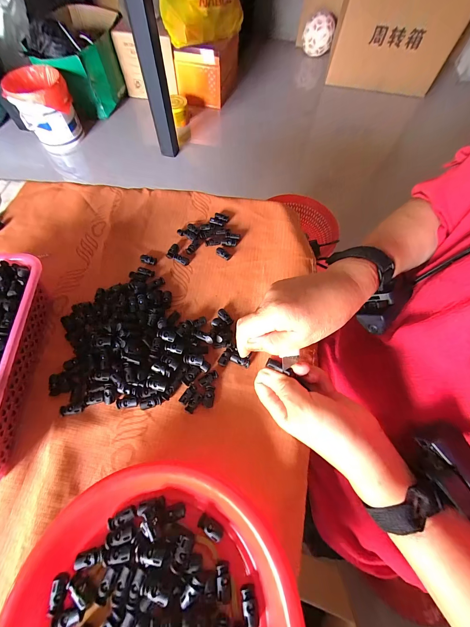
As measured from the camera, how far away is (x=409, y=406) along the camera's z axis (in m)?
0.274

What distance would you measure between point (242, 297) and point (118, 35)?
162.3 cm

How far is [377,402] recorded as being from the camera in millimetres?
295

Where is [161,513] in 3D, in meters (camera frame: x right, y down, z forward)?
(-0.077, 0.207, 0.272)

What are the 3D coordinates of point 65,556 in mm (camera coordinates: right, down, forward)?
(-167, 238, 256)

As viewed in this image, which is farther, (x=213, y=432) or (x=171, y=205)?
(x=171, y=205)

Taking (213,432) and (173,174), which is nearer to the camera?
(213,432)

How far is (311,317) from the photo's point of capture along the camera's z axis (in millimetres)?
245

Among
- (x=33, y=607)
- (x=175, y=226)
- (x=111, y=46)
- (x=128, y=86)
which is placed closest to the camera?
(x=33, y=607)

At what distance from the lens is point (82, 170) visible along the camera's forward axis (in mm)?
1365

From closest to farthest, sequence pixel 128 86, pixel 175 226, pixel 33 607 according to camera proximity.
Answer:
pixel 33 607, pixel 175 226, pixel 128 86

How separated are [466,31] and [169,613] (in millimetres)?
2687

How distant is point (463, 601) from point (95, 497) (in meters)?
0.317

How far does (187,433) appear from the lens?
0.320m

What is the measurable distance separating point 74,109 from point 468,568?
1.784 m

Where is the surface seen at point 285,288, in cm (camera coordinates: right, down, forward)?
(5.2, -2.7, 26.7)

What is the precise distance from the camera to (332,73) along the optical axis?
1637 mm

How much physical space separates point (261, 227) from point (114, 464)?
0.422 meters

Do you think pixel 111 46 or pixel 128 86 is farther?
pixel 128 86

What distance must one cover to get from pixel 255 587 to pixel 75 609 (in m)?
0.169

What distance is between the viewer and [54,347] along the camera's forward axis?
1.169ft

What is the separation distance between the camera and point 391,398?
28.8cm

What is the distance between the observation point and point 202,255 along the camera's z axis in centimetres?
43.3
